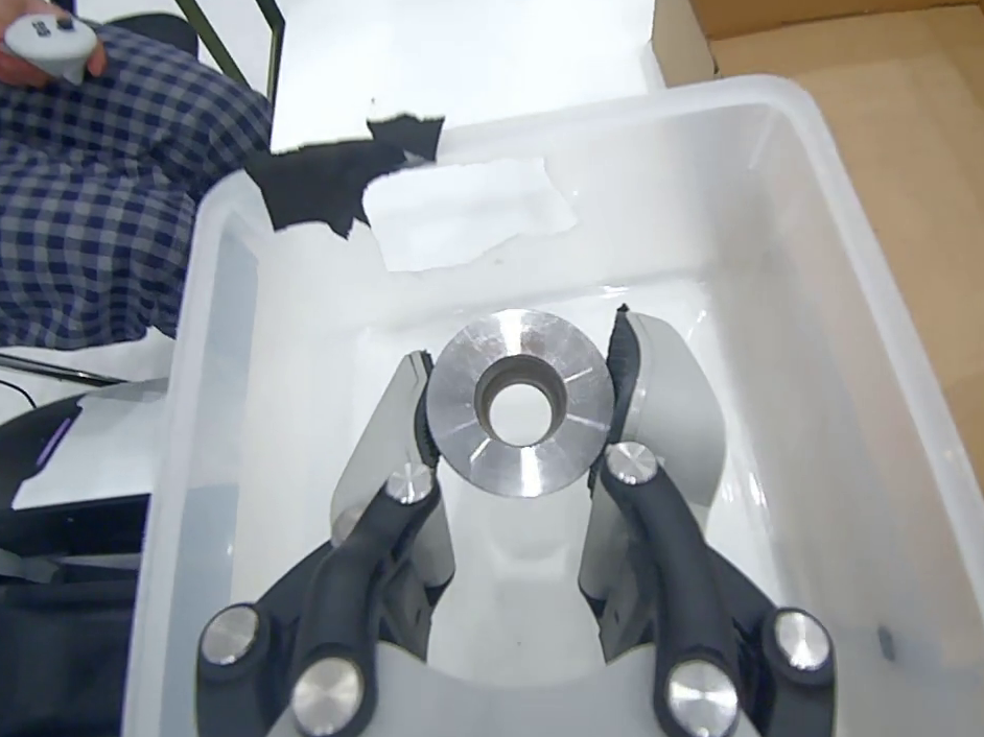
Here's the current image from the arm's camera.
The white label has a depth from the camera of 0.183 meters.
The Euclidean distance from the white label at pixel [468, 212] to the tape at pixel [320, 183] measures 0.050 meters.
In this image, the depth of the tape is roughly 0.165 meters.
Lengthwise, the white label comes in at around 0.071 meters.
